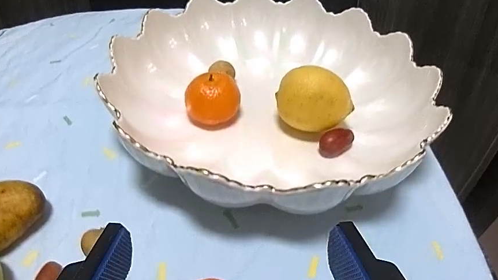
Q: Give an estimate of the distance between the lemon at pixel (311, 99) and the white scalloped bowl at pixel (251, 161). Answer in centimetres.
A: 6.7 cm
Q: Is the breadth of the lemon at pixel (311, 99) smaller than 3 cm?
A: No
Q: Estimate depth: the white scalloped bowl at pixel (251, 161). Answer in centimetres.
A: 27.2 cm
